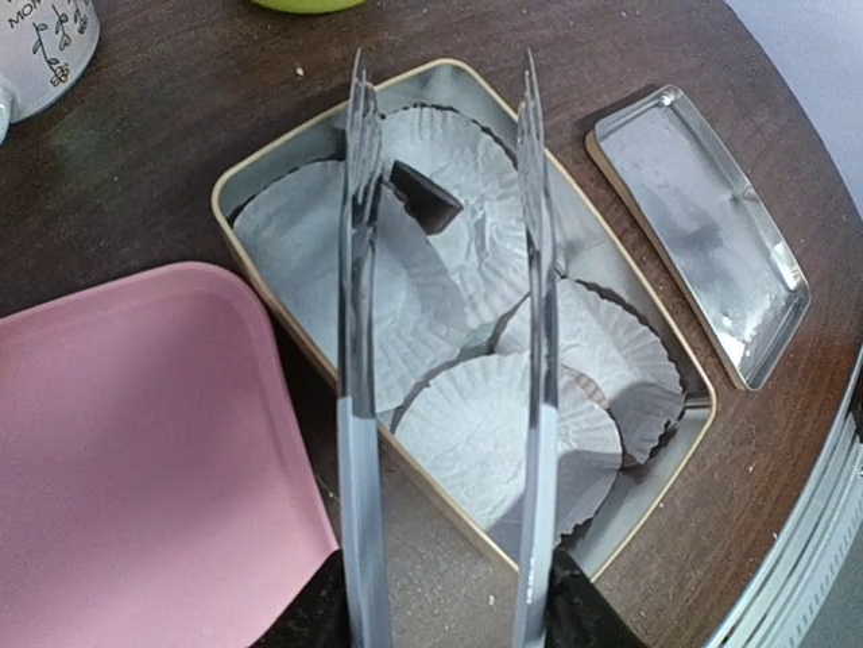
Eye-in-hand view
The gripper backs away from the gold-rimmed tin at pixel (223, 203) by moving to the right.
If the robot picked up the white paper cup at pixel (465, 170), it would carry it to the gold-rimmed tin at pixel (223, 203) by moving it to the left in the frame.
Against the gold-rimmed tin at pixel (223, 203), in depth from the camera, the white paper cup at pixel (465, 170) is farther.
